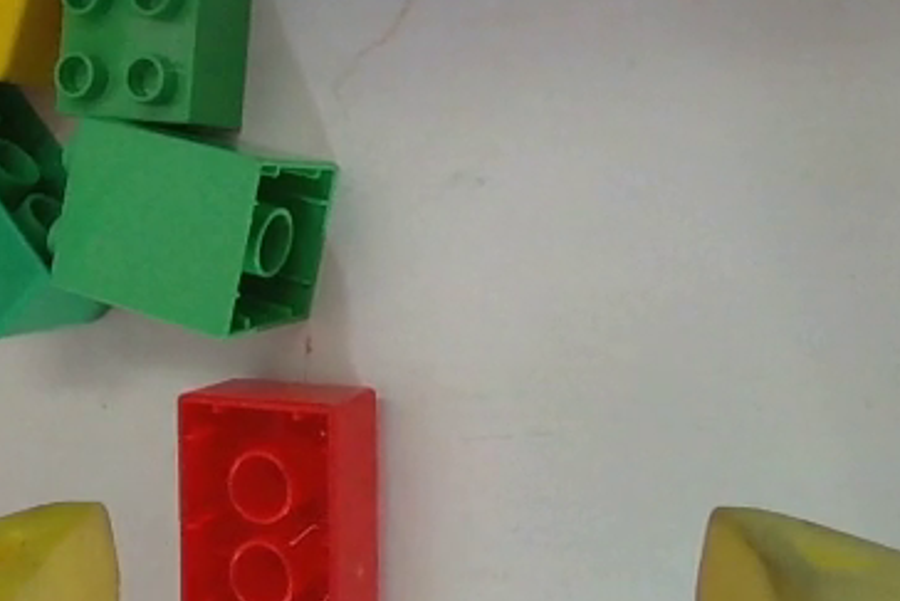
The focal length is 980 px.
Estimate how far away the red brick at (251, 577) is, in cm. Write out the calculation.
True span ≈ 3.6 cm
Endpoints: (181, 577), (379, 577)
Span in pixels = 379 - 181 = 198 px
Distance = focal length · true span / span in pixels = 980 · 3.6 / 198 = 17.8 cm
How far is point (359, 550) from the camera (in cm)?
17.6
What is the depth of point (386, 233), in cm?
18.7
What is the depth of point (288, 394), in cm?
17.6
